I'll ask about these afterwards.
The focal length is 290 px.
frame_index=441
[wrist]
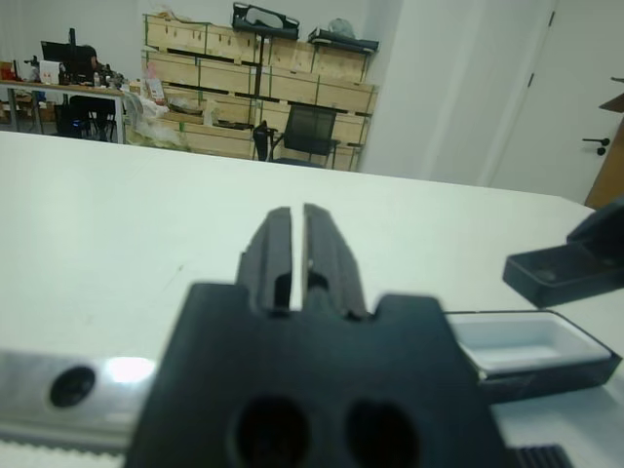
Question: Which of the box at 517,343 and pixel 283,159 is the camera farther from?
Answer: pixel 283,159

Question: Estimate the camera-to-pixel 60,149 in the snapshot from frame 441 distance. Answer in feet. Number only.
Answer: 1.7

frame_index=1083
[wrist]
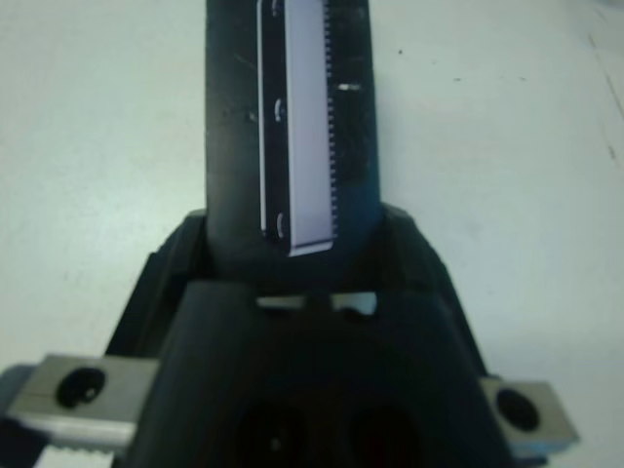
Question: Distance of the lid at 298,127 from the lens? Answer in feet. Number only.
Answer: 0.3

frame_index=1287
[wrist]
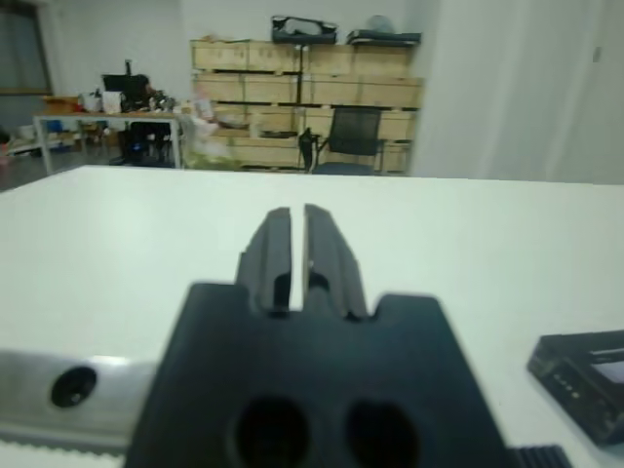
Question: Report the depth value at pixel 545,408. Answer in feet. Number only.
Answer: 0.5

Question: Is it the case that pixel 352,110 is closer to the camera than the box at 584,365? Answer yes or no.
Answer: No

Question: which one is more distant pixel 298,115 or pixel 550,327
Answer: pixel 298,115

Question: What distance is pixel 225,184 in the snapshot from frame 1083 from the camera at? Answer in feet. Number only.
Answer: 0.3

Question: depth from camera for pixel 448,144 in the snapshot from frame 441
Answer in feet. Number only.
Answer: 8.3

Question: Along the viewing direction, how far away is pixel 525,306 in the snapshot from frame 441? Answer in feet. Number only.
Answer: 0.8

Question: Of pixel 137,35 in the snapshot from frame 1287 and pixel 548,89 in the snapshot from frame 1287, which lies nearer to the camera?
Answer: pixel 548,89 in the snapshot from frame 1287

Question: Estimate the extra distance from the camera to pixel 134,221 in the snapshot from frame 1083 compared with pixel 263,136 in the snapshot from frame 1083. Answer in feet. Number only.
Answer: 0.1

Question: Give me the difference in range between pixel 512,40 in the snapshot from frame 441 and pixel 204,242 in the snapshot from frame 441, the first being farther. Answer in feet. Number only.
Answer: 6.4

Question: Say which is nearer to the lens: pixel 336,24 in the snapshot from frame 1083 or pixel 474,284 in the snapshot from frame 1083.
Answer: pixel 336,24 in the snapshot from frame 1083

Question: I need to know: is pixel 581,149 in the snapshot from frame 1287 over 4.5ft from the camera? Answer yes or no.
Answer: Yes

